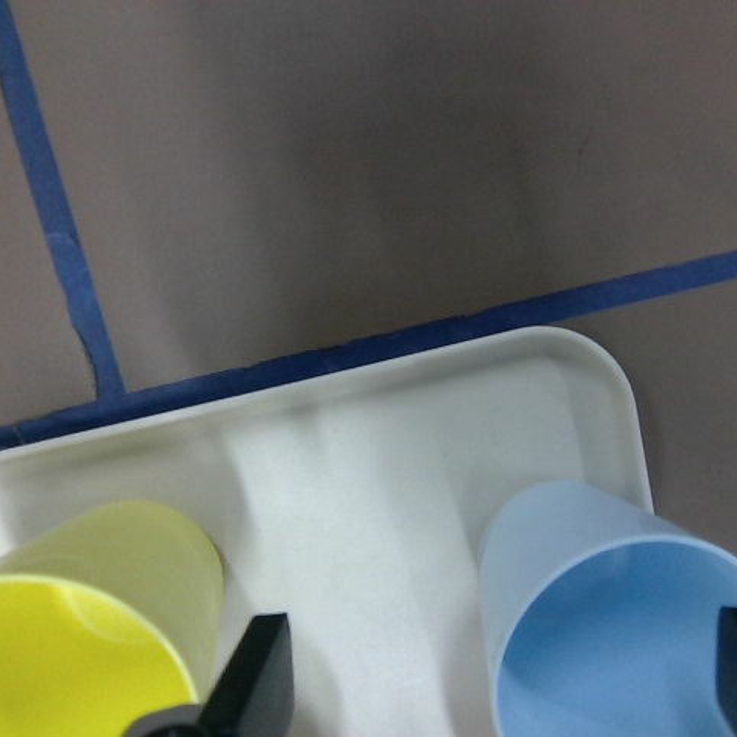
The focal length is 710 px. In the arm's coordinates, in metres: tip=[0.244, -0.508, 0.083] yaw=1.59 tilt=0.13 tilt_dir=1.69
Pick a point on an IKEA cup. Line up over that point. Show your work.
IKEA cup: pixel (602, 598)
Going straight down, the gripper lands at: (452, 518)
Error right in the picture ≈ 0.048 m
Error up in the picture ≈ -0.027 m
Picture right, in the arm's axes = (cos(yaw), sin(yaw)) = (cos(1.59), sin(1.59)) = (-0.019, 1.000)
Picture up, in the arm's axes = (-sin(yaw), cos(yaw)) = (-1.000, -0.019)
Move = error right * picture right + error up * picture up = 0.048 * (-0.019, 1.000) + (-0.027) * (-1.000, -0.019) = (0.026, 0.049) m
Target = tip + move = (0.244, -0.508) + (0.026, 0.049) = (0.270, -0.459) m
Length of the move = sqrt(0.026^2 + 0.049^2) = 0.055 m
Lined up already (within 0.02 m)? 0.055 >= 0.02, so no
